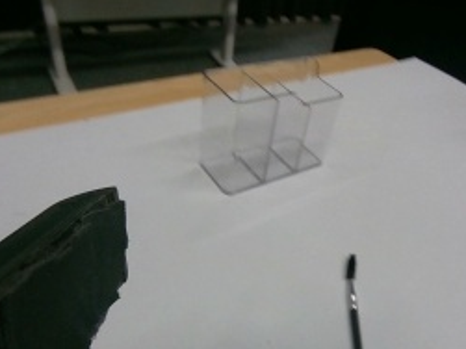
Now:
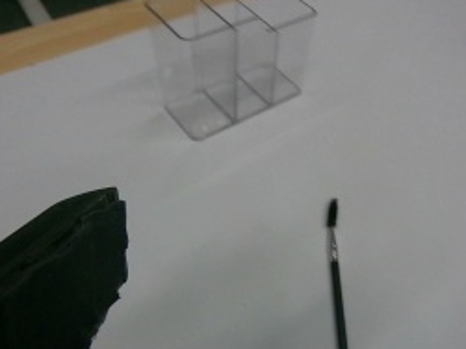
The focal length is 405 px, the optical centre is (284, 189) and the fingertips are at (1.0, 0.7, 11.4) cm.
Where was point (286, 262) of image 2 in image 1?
[308, 307]
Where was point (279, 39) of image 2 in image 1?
[311, 113]
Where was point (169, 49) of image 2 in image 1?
[214, 115]
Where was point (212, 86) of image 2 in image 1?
[245, 150]
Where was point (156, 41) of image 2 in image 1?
[205, 107]
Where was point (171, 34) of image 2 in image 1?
[225, 98]
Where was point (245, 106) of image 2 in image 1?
[273, 170]
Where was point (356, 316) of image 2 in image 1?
out of view
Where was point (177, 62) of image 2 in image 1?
[217, 127]
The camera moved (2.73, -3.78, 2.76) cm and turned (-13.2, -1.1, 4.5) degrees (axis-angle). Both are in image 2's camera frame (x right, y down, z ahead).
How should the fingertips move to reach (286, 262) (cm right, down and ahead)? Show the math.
Same point in image 1: (308, 307)
Lens distortion: small
Without the rotation = (308, 307) rotated by (13.2, 1.1, -4.5) degrees = (320, 208)
Parallax in y = 208 - 262 = -54 px
Pixels from centre = 208 - 189 = 19 px
Depth = (focal length × move down - pixels from centre × move ahead) / parallax = (405 × (-3.78) - 19 × 2.76) / (-54) = (-1530.9 - 52.44) / (-54) = -1583.34 / (-54) = 29.3 cm
Right of the camera = (x - centre x) × depth / focal length = (286 - 284) × 29.3 / 405 = 0.1 cm
Down from the camera = (y - centre y) × depth / focal length = (262 - 189) × 29.3 / 405 = 5.3 cm
From the fingertips = (right, down, depth) - fingertips = (0.1, 5.3, 29.3) - (1.0, 0.7, 11.4) = (-0.9, 4.6, 17.9) cm
If I closed now, would that point be between the fingertips? no
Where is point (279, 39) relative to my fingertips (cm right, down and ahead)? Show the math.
Same point in image 1: (311, 113)
Lens distortion: small
Without the rotation = (311, 113) rotated by (13.2, 1.1, -4.5) degrees = (311, 8)
Parallax in x = 311 - 279 = 32 px
Pixels from centre = 311 - 284 = 27 px
Depth = (focal length × move right - pixels from centre × move ahead) / parallax = (405 × 2.73 - 27 × 2.76) / 32 = (1105.65 - 74.52) / 32 = 1031.13 / 32 = 32.2 cm
Right of the camera = (x - centre x) × depth / focal length = (279 - 284) × 32.2 / 405 = -0.4 cm
Down from the camera = (y - centre y) × depth / focal length = (39 - 189) × 32.2 / 405 = -11.9 cm
From the fingertips = (right, down, depth) - fingertips = (-0.4, -11.9, 32.2) - (1.0, 0.7, 11.4) = (-1.4, -12.6, 20.8) cm
If I closed now, would that point be between the fingertips? no
